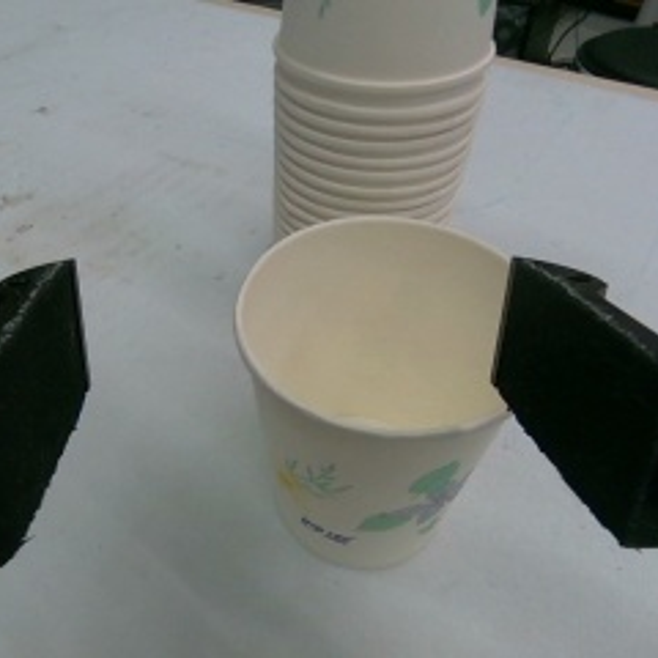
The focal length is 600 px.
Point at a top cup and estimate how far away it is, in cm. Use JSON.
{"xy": [407, 42], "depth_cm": 17.0}
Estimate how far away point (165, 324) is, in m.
0.251
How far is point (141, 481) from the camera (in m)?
0.198
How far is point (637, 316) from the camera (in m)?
0.246
